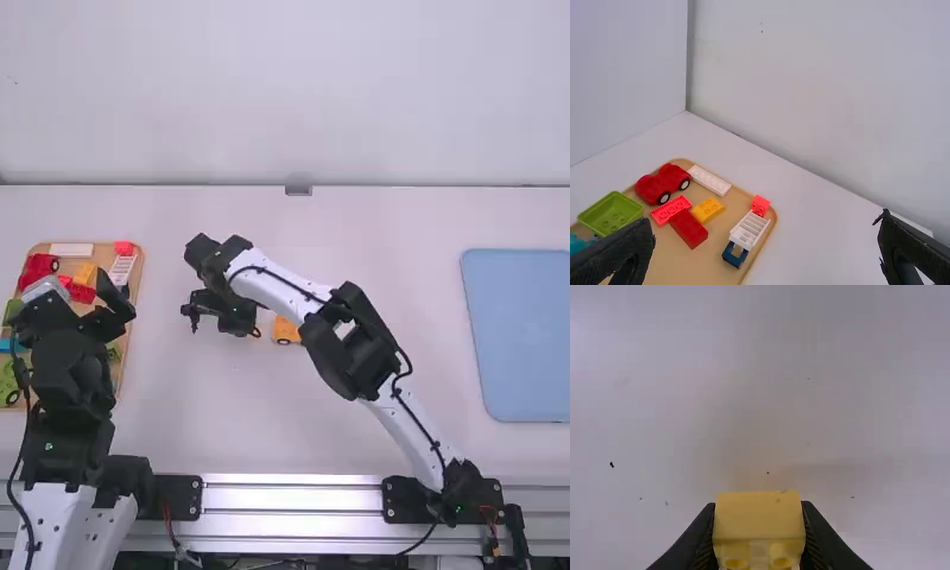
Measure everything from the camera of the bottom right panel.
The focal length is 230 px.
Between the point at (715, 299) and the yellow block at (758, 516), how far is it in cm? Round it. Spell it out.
eight centimetres
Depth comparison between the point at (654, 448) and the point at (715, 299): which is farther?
the point at (654, 448)
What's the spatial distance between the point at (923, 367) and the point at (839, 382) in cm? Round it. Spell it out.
three centimetres
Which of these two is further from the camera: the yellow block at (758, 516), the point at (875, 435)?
the point at (875, 435)
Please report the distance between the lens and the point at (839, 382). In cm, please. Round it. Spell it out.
nine centimetres
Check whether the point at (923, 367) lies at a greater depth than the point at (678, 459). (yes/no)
no
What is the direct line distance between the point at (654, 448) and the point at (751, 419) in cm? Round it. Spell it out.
five centimetres
